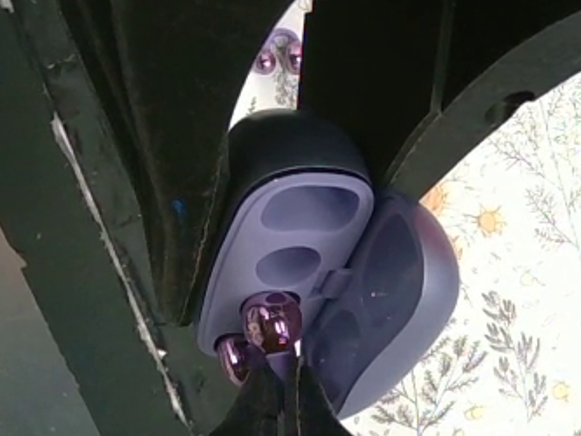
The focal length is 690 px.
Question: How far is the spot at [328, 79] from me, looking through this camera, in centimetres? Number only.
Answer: 15.7

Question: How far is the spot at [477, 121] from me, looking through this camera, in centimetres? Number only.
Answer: 12.4

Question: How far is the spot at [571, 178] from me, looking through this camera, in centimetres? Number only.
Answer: 43.8

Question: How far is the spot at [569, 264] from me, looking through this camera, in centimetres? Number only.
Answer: 45.0

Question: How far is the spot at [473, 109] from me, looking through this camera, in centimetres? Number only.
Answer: 12.0

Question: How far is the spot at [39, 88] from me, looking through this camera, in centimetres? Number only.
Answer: 39.3

